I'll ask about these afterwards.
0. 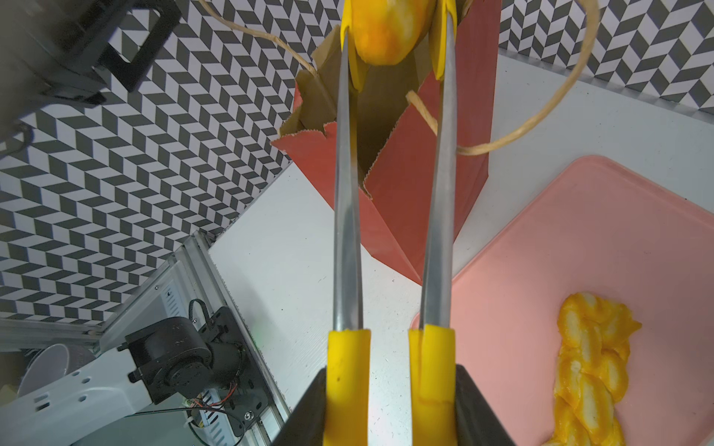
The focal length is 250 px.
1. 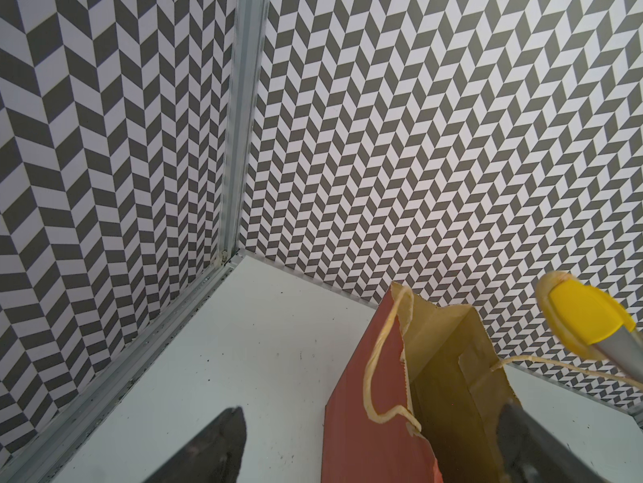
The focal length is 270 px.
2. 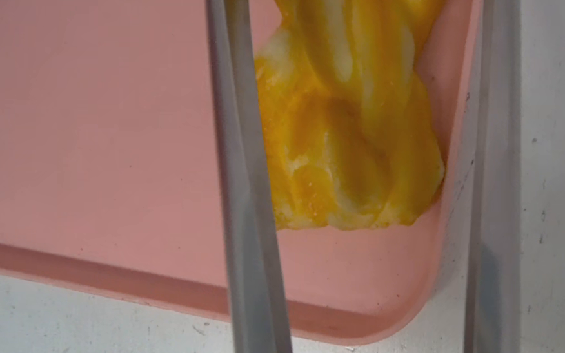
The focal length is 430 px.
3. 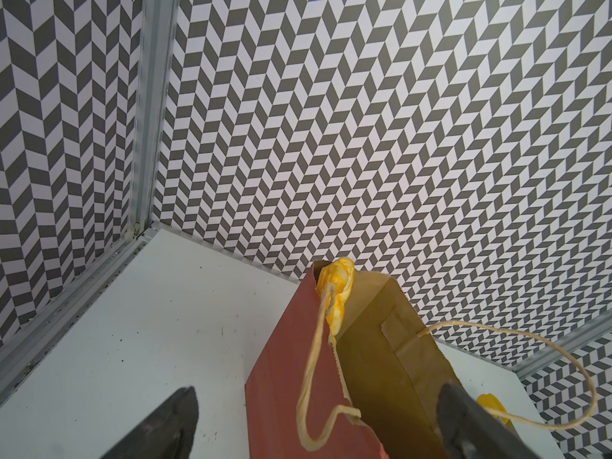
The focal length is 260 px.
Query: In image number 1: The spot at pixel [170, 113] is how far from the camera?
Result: 350mm.
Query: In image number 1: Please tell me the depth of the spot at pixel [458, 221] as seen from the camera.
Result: 482mm.
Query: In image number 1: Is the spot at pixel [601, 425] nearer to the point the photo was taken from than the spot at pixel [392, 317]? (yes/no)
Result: No.
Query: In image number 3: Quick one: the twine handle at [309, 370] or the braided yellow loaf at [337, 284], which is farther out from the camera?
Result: The braided yellow loaf.
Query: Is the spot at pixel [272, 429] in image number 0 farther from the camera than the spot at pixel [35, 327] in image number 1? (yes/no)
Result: Yes.
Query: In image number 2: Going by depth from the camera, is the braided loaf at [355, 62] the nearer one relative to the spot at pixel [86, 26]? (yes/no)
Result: Yes.
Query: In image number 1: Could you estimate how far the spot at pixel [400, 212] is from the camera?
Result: 498mm.
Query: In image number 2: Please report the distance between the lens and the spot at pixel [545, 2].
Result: 149mm.
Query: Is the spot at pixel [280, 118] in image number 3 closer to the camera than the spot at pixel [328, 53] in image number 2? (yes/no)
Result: No.
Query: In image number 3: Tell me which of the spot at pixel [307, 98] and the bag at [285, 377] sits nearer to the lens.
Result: The bag at [285, 377].
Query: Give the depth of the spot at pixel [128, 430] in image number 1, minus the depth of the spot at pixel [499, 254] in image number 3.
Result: -254mm.
